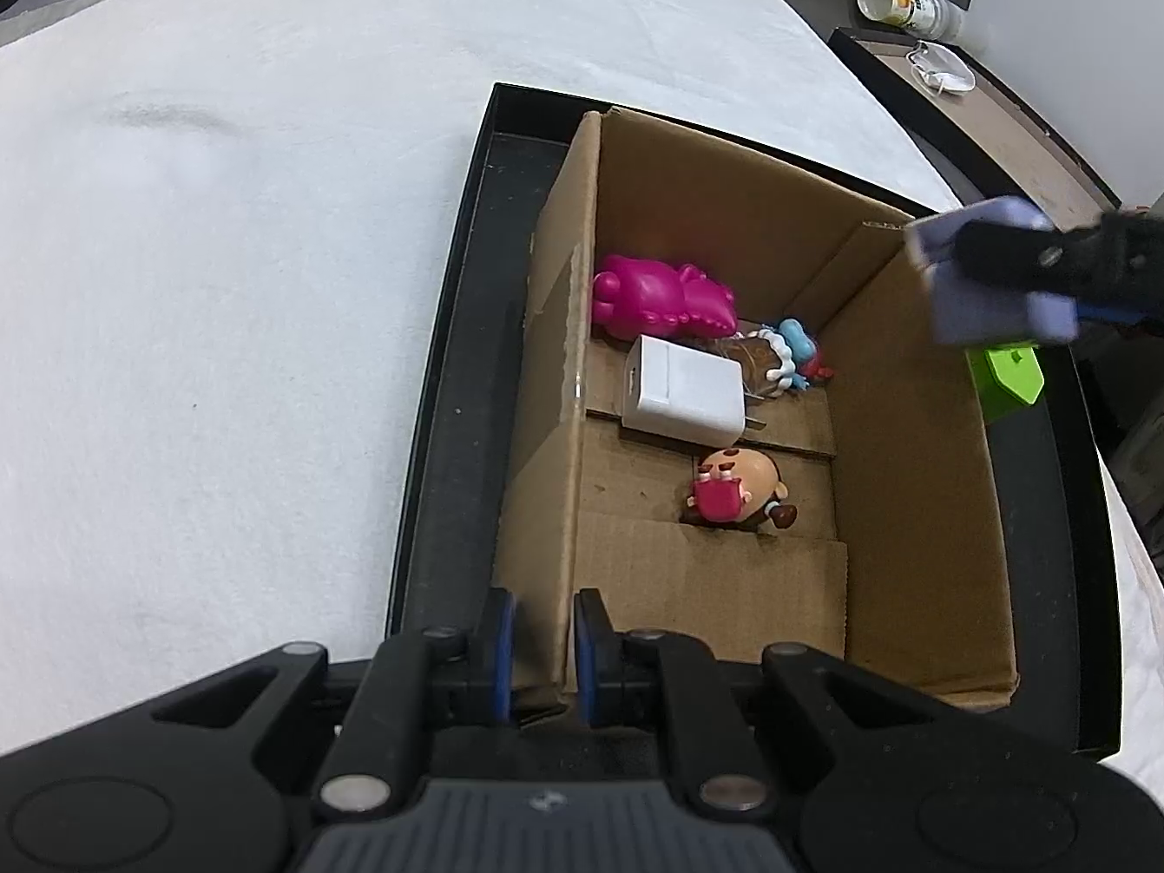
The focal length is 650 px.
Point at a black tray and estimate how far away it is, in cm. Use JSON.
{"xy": [457, 410], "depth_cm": 25.9}
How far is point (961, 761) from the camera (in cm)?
5.7
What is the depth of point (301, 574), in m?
0.222
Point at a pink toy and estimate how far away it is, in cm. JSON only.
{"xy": [657, 298], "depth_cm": 25.5}
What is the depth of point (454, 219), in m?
0.306
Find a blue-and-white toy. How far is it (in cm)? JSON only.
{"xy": [796, 350], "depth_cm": 27.3}
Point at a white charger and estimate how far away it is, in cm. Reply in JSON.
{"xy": [683, 397], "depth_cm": 24.4}
